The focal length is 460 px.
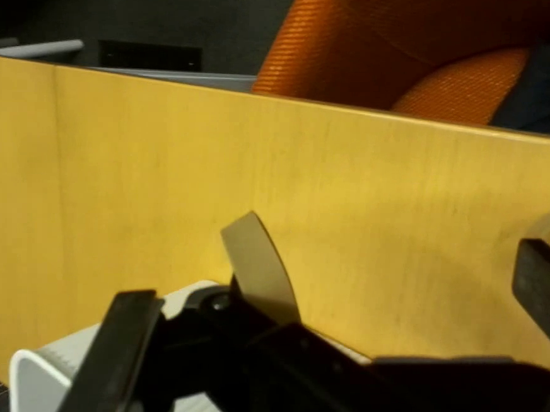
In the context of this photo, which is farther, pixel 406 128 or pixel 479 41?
pixel 479 41

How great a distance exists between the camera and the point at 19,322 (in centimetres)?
62.4

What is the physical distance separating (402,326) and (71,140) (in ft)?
1.21

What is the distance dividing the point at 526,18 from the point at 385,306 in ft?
1.11

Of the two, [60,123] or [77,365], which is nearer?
[77,365]

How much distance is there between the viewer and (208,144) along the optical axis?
386 millimetres

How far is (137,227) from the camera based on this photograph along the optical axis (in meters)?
0.46

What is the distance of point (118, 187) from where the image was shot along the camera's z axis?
0.46 m

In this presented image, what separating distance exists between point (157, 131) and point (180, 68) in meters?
1.03

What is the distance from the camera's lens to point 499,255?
0.894 ft

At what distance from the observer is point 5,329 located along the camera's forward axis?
650 millimetres

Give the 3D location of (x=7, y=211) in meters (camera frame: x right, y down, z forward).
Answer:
(-0.319, 0.007, 0.582)

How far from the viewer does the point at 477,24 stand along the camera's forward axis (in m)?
0.47

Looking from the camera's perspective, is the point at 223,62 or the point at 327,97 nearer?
the point at 327,97

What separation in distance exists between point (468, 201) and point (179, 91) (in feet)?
0.81

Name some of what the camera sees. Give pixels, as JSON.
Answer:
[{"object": "single rubber band", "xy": [260, 265]}]

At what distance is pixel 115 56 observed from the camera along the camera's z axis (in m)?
1.52

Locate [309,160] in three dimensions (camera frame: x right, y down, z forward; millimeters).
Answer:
(25, -33, 336)
